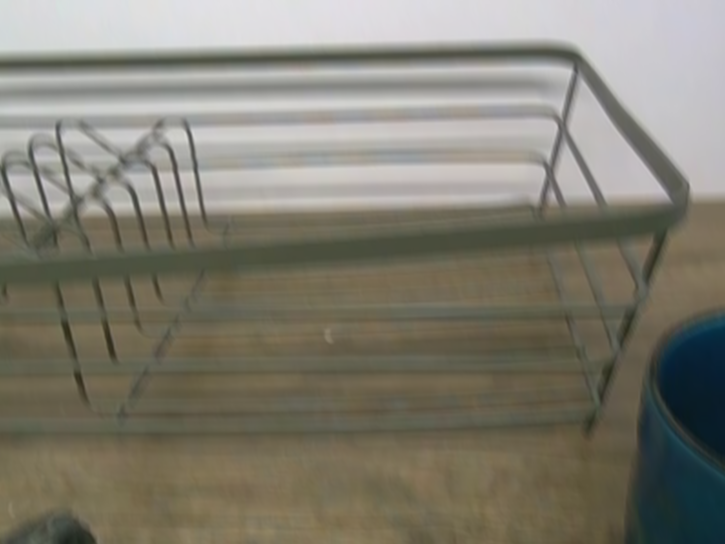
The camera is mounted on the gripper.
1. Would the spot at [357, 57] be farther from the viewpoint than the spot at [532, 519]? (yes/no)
yes
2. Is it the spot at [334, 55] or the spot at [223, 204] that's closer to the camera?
the spot at [334, 55]
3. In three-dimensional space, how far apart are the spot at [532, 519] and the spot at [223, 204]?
34.5 centimetres
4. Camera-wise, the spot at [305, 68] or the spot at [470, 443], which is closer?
the spot at [470, 443]
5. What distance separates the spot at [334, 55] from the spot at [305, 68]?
3.2 centimetres
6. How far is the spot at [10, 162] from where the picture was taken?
51.8 centimetres
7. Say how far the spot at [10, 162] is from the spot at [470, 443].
39.6 centimetres
